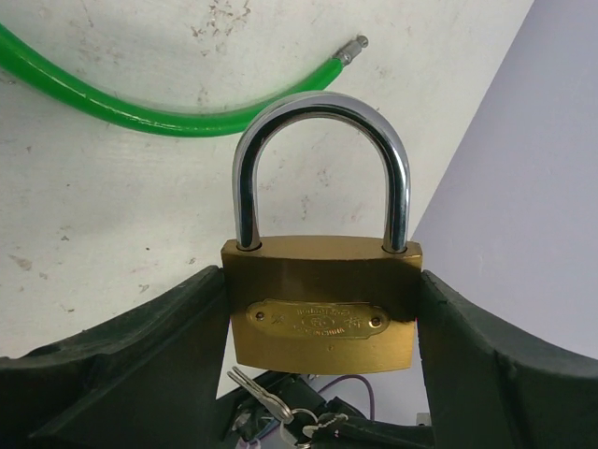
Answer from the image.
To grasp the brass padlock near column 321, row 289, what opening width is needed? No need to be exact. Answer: 56 millimetres.
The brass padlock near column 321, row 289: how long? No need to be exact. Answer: 99 millimetres.
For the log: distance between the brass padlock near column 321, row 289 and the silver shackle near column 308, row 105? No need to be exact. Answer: 60 millimetres.
